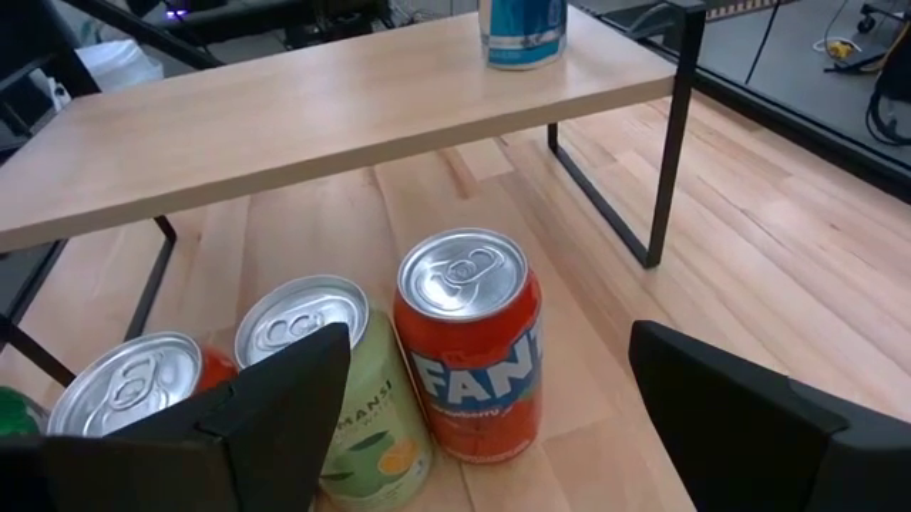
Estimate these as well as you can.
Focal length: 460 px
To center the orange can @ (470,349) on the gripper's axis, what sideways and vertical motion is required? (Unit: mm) left 4 mm; down 41 mm
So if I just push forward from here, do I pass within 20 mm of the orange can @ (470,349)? no
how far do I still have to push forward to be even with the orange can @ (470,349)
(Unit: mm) about 60 mm
